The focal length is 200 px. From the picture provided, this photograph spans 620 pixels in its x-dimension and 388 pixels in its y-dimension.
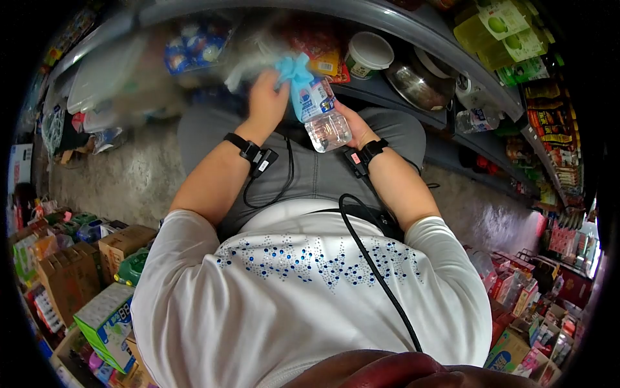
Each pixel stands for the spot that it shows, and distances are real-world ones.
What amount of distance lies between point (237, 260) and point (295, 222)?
15.1 cm

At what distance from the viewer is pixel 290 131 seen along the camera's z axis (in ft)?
1.57

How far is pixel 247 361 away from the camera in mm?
129

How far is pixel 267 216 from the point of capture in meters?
0.39

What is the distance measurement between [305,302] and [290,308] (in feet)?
0.06

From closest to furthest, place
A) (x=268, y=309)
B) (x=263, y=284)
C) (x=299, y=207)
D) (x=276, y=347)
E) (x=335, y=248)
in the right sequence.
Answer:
(x=276, y=347), (x=268, y=309), (x=263, y=284), (x=335, y=248), (x=299, y=207)

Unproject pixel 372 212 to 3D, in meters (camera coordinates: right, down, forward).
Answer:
(0.141, 0.015, 0.442)

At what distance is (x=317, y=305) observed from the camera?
19.0cm

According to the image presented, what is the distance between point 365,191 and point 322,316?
35.3cm

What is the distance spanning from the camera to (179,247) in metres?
0.22

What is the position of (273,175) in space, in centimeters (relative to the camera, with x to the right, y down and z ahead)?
(-8.6, -7.0, 45.0)

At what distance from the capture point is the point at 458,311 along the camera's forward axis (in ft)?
0.52

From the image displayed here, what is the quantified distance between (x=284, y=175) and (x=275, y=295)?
309 millimetres

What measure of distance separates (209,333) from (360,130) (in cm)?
45.8

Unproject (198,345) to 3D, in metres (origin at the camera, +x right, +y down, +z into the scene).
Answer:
(-0.104, 0.128, 0.127)

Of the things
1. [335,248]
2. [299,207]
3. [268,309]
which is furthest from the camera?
[299,207]

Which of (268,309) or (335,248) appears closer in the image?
(268,309)

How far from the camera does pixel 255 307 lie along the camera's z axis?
0.568 feet

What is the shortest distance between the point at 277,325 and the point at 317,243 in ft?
0.41

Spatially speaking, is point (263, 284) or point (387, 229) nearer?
point (263, 284)

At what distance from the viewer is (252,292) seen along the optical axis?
18.0 cm

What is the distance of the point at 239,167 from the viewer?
14.61 inches
